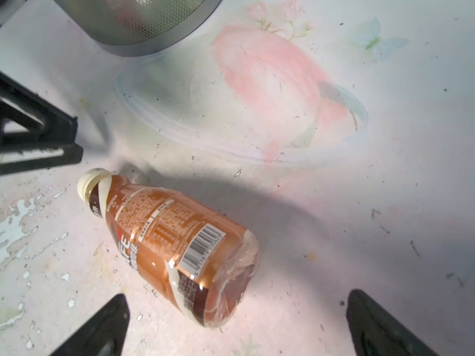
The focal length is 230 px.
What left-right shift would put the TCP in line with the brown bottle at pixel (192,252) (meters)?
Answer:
Estimate: 0.021 meters to the left.
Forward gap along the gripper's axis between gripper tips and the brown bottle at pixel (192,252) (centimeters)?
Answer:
It's 2.7 centimeters.
